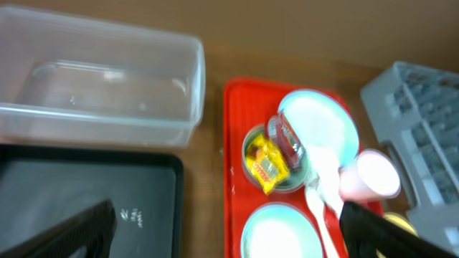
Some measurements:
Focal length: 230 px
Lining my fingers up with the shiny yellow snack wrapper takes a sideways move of 58 mm to the right.
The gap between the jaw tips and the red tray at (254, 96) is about 440 mm.
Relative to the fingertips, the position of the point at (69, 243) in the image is lower.
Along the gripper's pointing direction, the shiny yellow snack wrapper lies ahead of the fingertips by 233 mm.
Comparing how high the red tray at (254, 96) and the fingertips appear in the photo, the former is higher.
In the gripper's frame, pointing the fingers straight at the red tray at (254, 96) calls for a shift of 53 mm to the right and 90 mm down.
